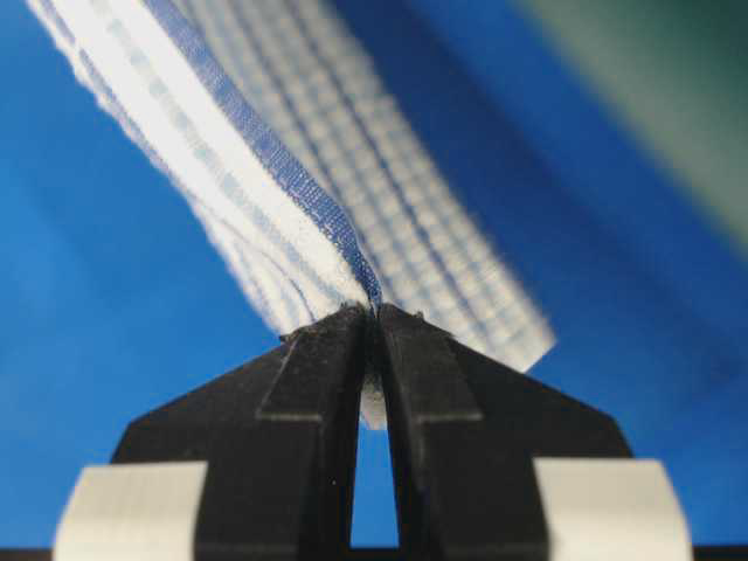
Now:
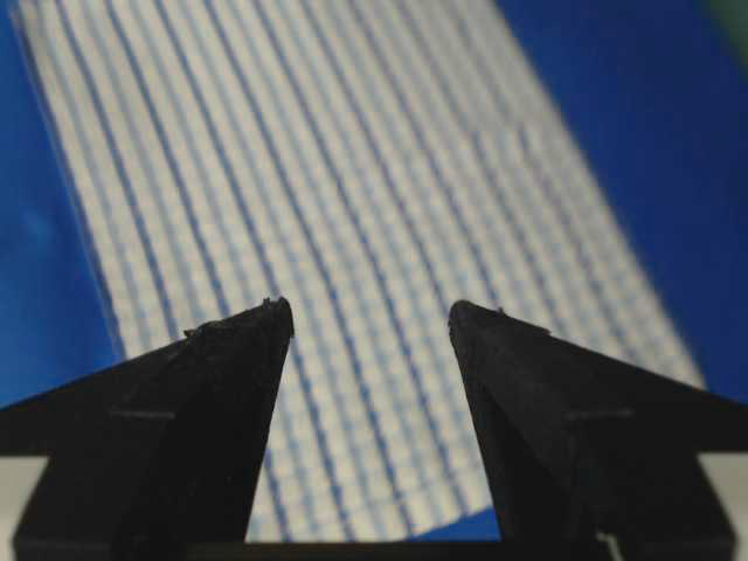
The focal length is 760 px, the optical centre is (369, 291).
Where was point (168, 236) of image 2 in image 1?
out of view
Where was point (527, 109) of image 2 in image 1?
[316, 55]
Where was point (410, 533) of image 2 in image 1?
hidden
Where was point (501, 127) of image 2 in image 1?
[290, 81]
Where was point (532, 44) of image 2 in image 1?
out of view
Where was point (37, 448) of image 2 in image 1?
on the gripper
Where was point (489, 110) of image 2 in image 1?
[274, 63]
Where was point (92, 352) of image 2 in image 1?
out of view
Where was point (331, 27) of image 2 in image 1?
out of view
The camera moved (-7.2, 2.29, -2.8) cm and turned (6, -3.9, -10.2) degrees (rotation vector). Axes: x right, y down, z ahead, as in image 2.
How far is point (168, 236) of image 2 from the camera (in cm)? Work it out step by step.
Match in image 1: out of view, so can't triangulate
Depth ≈ 39.5 cm
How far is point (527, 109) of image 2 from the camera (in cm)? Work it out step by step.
Match in image 1: (316, 55)
Lens distortion: small
With the camera's turn undone = (316, 55) rotated by (-6, 3.9, 10.2) degrees = (403, 139)
Disparity in x = 403 - 527 = -124 px
Pixels from centre = 403 - 369 = 34 px
Depth = (focal length · move right - pixels from centre · move ahead) / disparity = (760 · (-7.2) - 34 · (-2.8)) / (-124) = (-5472 - (-95.2)) / (-124) = -5376.8 / (-124) = 43.4 cm
